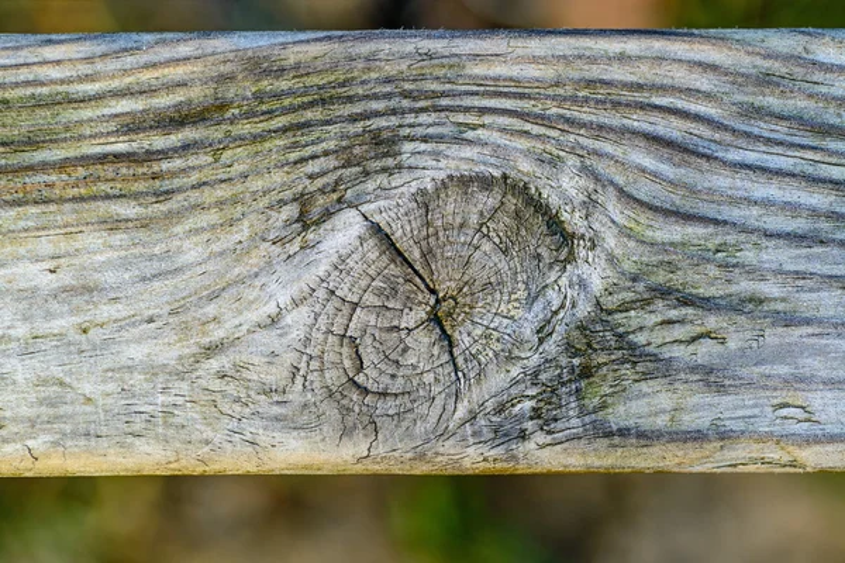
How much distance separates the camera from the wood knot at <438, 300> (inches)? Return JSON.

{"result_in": 10.3}

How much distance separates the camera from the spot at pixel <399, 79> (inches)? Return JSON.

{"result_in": 10.4}

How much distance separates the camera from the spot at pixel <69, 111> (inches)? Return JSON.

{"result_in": 10.4}

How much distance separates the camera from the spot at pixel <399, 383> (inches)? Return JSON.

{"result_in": 10.4}

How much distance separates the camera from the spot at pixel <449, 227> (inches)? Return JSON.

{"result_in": 10.3}

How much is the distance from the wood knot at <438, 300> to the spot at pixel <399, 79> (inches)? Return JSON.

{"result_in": 1.8}

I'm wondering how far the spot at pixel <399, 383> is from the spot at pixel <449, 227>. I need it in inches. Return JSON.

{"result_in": 1.3}

